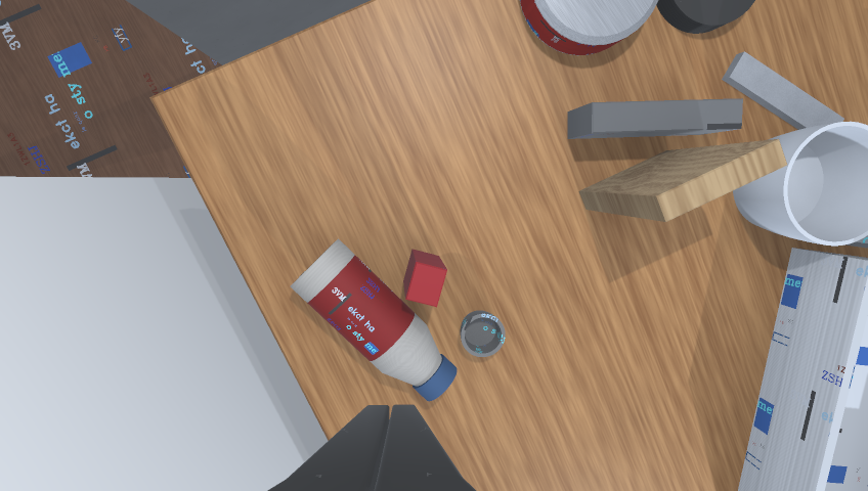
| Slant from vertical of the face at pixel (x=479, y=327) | 90 deg |
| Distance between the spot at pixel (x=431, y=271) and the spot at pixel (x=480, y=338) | 9 centimeters |
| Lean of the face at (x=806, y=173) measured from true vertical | 90 deg |
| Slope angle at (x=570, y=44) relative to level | 89 deg |
